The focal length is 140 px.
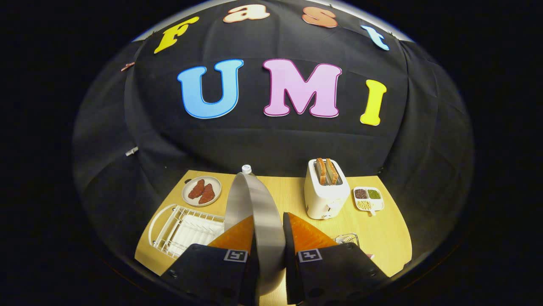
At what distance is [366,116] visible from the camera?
58.5cm

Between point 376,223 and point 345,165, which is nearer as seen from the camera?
point 376,223

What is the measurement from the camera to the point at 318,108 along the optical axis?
563mm

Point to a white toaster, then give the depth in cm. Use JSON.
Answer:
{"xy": [324, 193], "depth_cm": 37.2}

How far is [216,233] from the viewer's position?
36.2cm

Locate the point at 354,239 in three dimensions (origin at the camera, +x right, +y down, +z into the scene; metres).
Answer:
(0.266, 0.312, 0.330)

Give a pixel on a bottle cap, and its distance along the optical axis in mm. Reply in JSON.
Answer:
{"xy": [246, 169], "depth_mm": 418}

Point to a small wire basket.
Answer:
(348, 240)

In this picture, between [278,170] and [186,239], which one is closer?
[186,239]

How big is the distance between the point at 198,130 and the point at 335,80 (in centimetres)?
70.3

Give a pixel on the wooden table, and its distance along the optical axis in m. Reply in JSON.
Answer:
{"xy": [292, 199], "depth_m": 0.536}

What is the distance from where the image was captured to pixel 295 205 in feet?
1.665

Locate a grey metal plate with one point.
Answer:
[254,208]

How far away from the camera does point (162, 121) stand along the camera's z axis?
557mm

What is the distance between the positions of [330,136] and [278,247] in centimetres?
66.2

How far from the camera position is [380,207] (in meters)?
0.424

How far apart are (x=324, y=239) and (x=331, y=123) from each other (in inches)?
24.92

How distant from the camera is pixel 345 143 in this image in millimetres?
677

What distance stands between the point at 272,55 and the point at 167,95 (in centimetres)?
55.0

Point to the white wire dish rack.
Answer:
(182, 229)

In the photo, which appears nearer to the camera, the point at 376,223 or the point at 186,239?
the point at 186,239

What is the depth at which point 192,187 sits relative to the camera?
55.2 cm

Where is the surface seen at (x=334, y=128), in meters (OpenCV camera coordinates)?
(0.295, -0.169, 0.624)
